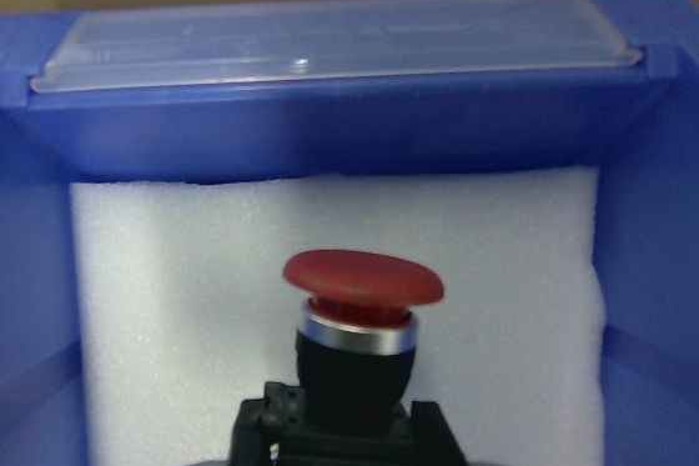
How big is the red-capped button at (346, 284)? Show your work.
True size ≈ 3.7 cm
Endpoints: (284, 274), (438, 300)
Size in pixels = sqrt((438 - 284)^2 + (300 - 274)^2) = 156 px
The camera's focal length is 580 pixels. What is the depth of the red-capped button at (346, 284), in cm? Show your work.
Depth = focal length * true size / size in pixels = 580 * 3.7 / 156 = 13.8 cm
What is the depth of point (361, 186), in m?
0.189
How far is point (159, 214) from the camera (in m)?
0.190
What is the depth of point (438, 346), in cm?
19.0
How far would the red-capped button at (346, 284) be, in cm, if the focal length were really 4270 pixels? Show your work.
Depth = focal length * true size / size in pixels = 4270 * 3.7 / 156 = 101.3 cm
